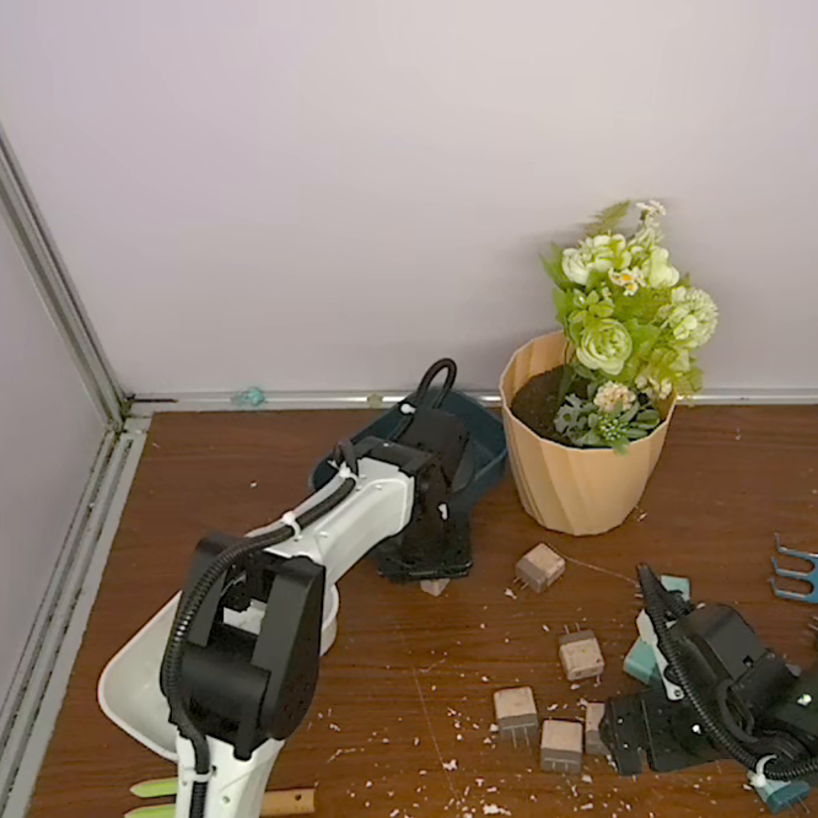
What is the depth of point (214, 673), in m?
0.60
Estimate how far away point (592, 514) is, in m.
1.04
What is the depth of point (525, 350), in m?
1.04
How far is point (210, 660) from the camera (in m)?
0.60
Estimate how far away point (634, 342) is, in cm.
91.2
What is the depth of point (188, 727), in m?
0.61
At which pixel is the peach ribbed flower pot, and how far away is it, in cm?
(574, 488), 99.1 cm
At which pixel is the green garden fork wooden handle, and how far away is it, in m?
(276, 803), 0.865 m
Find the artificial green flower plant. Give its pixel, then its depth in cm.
(636, 328), 92.1 cm
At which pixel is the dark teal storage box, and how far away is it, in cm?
(483, 430), 112.7 cm
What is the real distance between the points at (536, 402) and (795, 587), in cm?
37.3
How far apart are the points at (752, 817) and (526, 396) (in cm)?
52.0
